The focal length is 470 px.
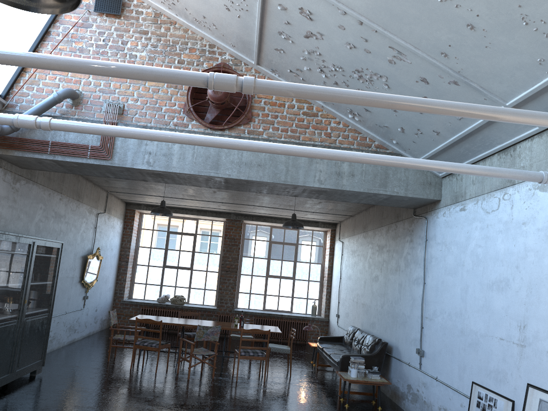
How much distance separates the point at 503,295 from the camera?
5348 millimetres

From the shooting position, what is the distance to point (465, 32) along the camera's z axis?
4272 millimetres

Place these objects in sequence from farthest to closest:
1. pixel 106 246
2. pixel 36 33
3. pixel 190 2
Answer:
1. pixel 106 246
2. pixel 36 33
3. pixel 190 2

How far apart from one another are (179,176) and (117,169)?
0.94m

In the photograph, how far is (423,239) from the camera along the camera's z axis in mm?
7919

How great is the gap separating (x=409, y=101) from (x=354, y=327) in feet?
28.8

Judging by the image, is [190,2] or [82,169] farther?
[82,169]

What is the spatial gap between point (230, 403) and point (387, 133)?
4810 millimetres

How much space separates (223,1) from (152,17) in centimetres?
188

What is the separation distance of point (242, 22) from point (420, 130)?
9.24ft

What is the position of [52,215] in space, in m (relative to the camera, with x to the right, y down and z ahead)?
(-4.43, 0.21, 9.49)

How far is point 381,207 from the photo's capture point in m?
10.6

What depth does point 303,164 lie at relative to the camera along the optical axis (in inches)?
286

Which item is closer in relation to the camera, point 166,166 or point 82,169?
point 166,166

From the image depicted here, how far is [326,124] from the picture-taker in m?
7.48

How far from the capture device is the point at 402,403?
8113 millimetres

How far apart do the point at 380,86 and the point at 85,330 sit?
1013 centimetres

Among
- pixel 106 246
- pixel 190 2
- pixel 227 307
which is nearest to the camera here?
pixel 190 2

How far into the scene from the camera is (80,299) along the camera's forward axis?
38.2 feet

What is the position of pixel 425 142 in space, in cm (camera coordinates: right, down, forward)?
(212, -88, 665)

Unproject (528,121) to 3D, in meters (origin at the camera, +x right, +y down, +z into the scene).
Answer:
(1.50, -0.49, 2.80)

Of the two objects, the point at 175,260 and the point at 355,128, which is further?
the point at 175,260

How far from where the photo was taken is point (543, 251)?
4722 millimetres
